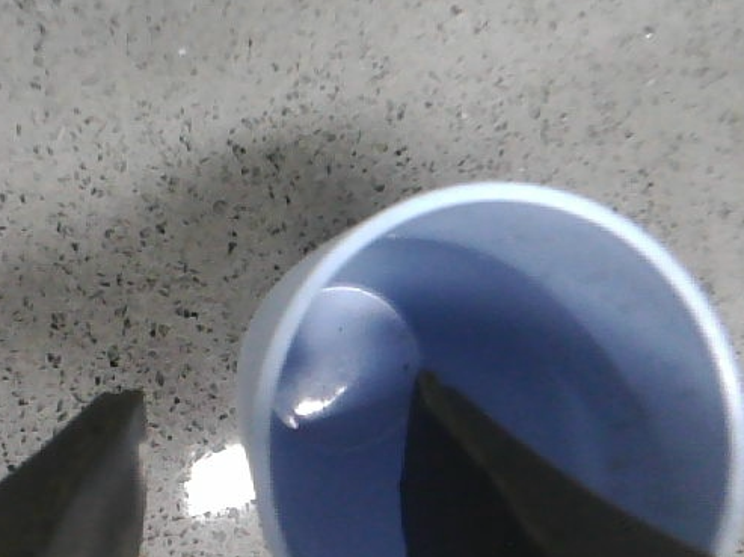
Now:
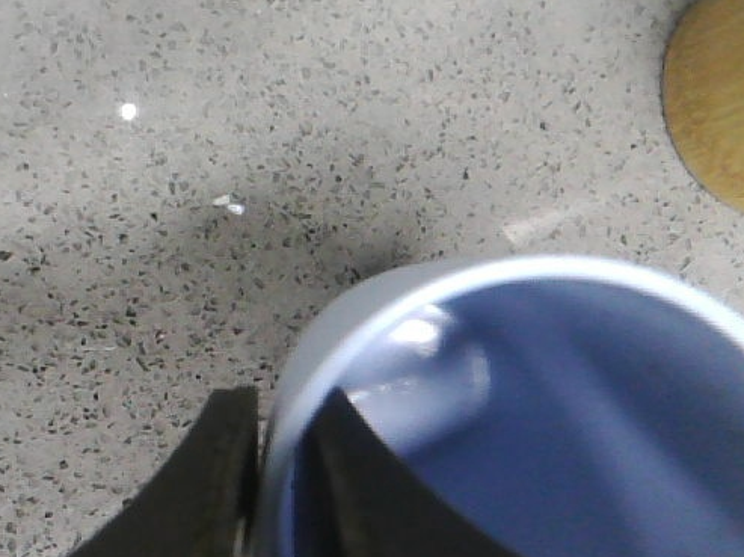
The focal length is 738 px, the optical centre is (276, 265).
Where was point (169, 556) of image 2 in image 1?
on the gripper
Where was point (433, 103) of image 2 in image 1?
out of view
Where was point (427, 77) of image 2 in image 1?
out of view
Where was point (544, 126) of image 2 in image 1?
out of view
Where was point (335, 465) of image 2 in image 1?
on the gripper
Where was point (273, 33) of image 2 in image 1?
out of view
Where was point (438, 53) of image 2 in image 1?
out of view
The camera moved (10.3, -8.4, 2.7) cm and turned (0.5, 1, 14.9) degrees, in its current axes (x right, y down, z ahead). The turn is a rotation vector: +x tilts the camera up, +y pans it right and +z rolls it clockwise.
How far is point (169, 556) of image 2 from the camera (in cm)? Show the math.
Same point in image 1: it moves with the camera, so can't triangulate
Estimated depth ≈ 7.2 cm
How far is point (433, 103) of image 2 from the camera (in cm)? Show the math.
Same point in image 1: out of view, so can't triangulate
Estimated depth ≈ 22.1 cm
